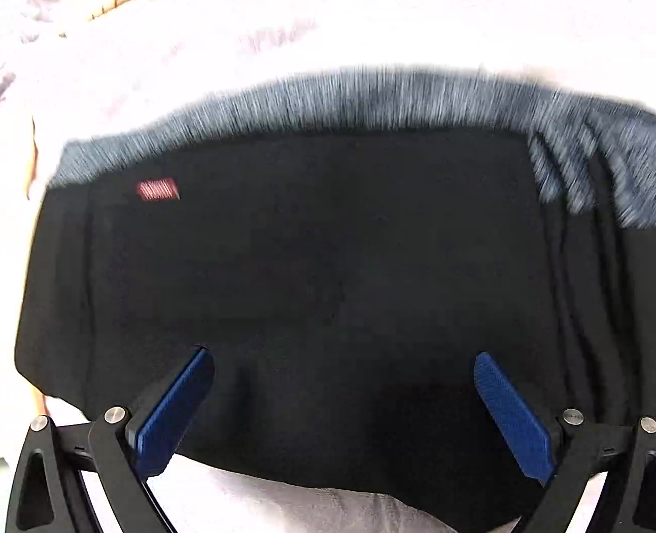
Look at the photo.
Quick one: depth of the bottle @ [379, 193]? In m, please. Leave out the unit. not in this picture
Could you estimate how far the pale lilac blanket @ [365, 29] is from the camera? In m, please. Leave out the unit. 0.152
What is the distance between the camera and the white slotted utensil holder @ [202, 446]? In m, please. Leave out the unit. no white slotted utensil holder in this image
Can the camera see the black pants right now? Reply YES or NO. YES
Is the point at [462, 416] more than 0.16 meters from where the picture was taken? Reply YES or NO. NO
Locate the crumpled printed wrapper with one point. no crumpled printed wrapper in this image
